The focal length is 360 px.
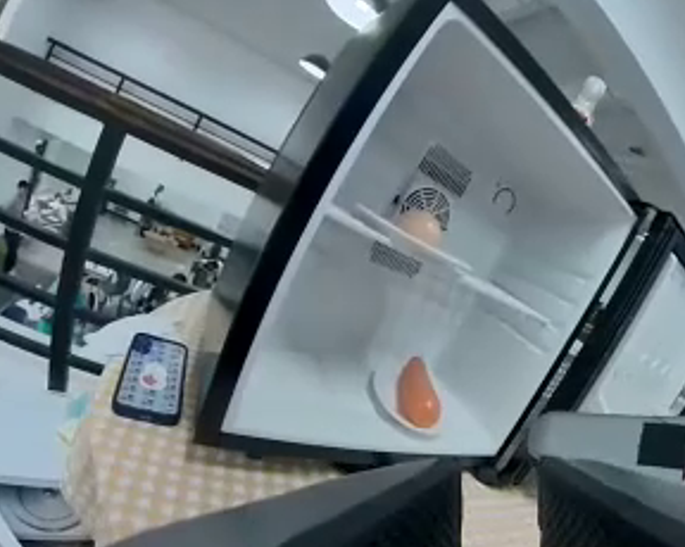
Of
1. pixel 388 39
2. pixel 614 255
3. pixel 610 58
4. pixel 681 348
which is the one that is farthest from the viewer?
pixel 610 58

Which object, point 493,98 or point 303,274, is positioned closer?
point 493,98

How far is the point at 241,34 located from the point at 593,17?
14.440 ft

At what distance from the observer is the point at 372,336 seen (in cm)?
58.2

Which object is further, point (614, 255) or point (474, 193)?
point (474, 193)

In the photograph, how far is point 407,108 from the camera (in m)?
0.467

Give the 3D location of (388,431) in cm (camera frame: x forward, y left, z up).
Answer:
(43.3, -4.8, -19.8)

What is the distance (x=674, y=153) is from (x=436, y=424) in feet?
6.971

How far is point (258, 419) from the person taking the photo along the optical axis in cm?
36.5

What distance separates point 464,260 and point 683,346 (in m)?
0.452

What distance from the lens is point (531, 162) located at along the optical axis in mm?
427

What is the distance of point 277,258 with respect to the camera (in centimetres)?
29.4

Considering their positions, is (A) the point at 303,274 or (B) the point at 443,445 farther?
(A) the point at 303,274

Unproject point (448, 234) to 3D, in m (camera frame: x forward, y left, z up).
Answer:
(0.549, -0.162, 0.063)

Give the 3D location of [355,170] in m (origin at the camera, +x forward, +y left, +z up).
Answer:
(0.487, -0.013, 0.138)

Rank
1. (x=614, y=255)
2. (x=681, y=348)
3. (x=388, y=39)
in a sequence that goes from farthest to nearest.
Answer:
(x=681, y=348) > (x=614, y=255) > (x=388, y=39)

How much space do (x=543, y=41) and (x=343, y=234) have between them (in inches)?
148.27

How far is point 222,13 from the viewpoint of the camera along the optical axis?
4.118m

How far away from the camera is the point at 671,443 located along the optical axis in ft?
0.306

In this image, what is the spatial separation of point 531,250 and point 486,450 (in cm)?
32.7

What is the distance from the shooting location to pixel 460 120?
44.1 cm

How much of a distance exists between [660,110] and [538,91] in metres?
1.718

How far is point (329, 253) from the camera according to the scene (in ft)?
1.714
